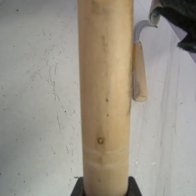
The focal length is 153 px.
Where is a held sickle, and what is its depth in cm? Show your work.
Location: (106, 83)
Edges: (80, 101), (130, 101)
Size in the image = 130 - 80 = 50 px
Physical size ≈ 2.0 cm
Depth = focal length · physical size / size in the image = 153 · 2.0 / 50 = 6.1 cm
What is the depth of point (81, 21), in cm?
5.5
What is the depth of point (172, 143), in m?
0.30
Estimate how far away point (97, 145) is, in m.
0.06
